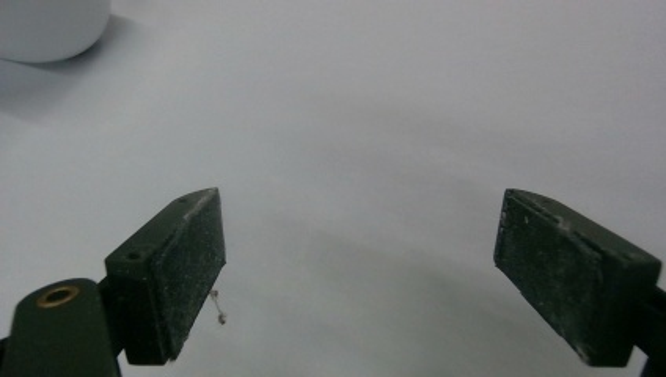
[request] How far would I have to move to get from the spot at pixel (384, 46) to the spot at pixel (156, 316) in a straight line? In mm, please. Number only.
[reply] 168
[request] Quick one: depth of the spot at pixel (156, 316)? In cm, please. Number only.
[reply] 6
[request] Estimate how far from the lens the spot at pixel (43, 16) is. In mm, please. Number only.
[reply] 171
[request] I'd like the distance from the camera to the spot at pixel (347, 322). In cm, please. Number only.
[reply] 12
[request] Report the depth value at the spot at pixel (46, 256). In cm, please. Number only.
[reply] 14
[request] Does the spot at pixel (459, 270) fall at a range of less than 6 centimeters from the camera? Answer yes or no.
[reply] No.
